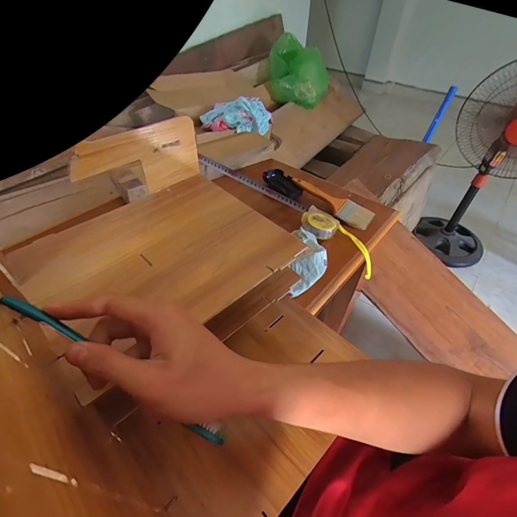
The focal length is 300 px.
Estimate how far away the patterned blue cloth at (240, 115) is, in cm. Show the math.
Edge pixels: (199, 116), (270, 123)
Physical span across the view ≈ 25.6 cm
Span in the image = √((270 - 199)² + (123 - 116)²) = 71 px
Depth = focal length × physical span / span in the image = 300 × 25.6 / 71 = 108.2 cm
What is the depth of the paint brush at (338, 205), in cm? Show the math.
Edge pixels: (292, 178), (371, 221)
Physical span across the view ≈ 19.0 cm
Span in the image = √((371 - 292)² + (221 - 178)²) = 90 px
Depth = focal length × physical span / span in the image = 300 × 19.0 / 90 = 63.3 cm
